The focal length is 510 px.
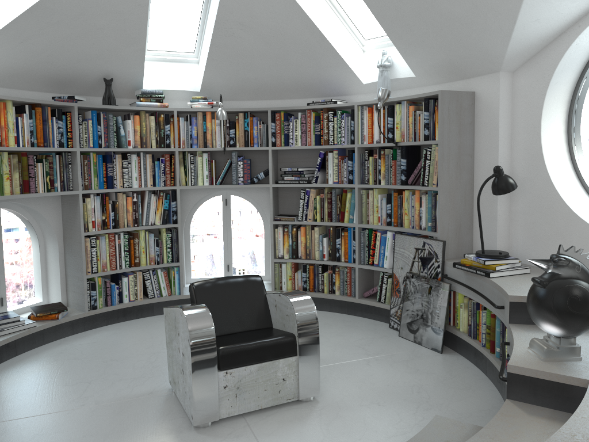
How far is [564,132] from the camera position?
3815 millimetres

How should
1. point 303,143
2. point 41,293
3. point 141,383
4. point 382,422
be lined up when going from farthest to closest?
point 41,293 → point 303,143 → point 141,383 → point 382,422

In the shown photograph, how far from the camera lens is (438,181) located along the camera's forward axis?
4.12 m

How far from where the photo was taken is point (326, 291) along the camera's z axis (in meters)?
5.15

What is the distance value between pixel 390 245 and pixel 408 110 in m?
1.22

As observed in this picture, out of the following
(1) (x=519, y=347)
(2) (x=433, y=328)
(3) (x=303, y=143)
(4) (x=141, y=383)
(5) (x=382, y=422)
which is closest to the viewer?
(1) (x=519, y=347)

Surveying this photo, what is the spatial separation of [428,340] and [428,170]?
1.39 meters

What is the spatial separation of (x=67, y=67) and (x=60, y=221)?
4.62 feet

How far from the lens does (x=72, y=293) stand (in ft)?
15.7

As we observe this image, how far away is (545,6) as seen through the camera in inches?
126

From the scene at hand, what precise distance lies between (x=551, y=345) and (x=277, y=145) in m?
3.27

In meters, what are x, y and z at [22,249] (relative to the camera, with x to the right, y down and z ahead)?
(-12.19, 1.96, 22.83)

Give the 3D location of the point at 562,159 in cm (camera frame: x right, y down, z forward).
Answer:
(198, -34, 377)

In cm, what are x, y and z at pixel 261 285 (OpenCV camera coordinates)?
(-23, 56, 359)

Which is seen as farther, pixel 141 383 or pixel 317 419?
pixel 141 383

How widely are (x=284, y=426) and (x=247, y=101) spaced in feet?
11.5

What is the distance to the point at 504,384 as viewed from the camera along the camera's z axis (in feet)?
10.4

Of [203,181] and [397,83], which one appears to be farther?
[203,181]

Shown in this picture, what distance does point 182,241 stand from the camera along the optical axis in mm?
5489

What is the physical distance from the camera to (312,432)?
2852mm

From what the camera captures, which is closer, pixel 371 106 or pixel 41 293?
pixel 371 106

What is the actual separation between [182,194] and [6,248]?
20.3 m

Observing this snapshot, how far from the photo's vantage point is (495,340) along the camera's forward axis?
11.4ft
